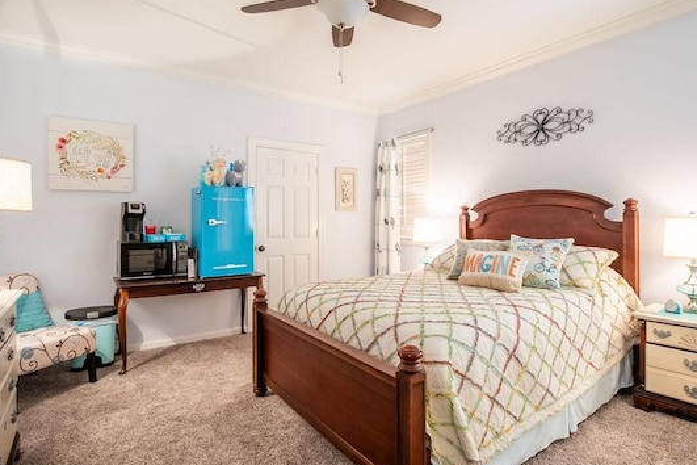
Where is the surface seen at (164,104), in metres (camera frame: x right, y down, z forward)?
(-1.77, -1.24, 3.81)

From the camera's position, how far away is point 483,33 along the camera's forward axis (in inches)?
120

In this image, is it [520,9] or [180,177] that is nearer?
[520,9]

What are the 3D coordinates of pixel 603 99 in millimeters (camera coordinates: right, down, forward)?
(2035, -1066, 3022)

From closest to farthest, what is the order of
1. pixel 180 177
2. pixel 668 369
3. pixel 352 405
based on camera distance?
pixel 352 405, pixel 668 369, pixel 180 177

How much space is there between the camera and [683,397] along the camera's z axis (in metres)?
2.27

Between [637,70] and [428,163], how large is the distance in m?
2.13

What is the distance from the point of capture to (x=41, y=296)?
10.6 ft

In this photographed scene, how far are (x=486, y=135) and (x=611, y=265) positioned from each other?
1.69 m

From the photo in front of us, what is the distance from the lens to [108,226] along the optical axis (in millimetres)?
3581

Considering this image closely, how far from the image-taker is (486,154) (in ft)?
12.8

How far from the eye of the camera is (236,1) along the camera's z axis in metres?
2.64

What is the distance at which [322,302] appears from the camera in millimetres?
2306

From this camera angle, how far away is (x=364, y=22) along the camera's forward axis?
289 cm

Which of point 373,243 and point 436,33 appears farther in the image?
point 373,243

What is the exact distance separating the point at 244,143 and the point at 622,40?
3537 mm

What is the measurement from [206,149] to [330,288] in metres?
2.32

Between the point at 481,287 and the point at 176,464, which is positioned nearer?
the point at 176,464

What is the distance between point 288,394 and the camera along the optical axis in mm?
2419

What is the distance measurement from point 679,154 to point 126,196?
4.46 meters

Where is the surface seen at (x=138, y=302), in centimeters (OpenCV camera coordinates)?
(-194, 64, 373)

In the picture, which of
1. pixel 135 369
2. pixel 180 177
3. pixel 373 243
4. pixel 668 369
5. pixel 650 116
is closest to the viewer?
pixel 668 369

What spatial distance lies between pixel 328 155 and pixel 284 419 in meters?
3.20
